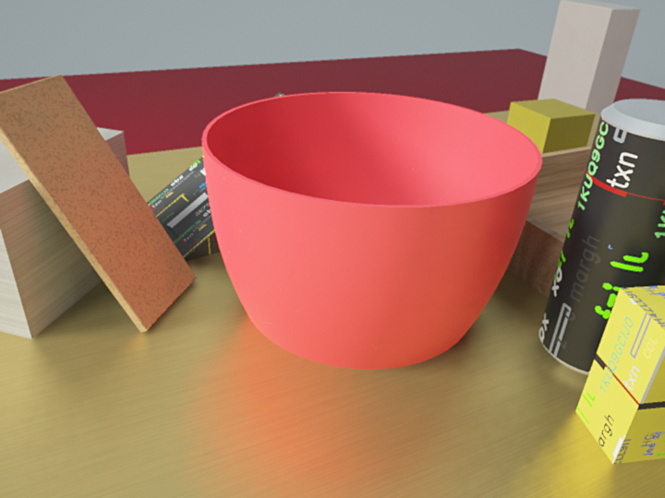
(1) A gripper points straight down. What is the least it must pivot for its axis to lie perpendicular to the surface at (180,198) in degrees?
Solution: About 31°.
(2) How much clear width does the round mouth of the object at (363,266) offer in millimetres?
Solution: About 173 millimeters.
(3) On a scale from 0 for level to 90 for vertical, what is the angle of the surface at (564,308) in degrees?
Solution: About 90°.
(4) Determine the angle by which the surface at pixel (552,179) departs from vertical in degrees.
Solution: About 0°.
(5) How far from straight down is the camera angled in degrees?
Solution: About 60°.
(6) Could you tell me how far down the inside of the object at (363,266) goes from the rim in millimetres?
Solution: About 98 millimeters.
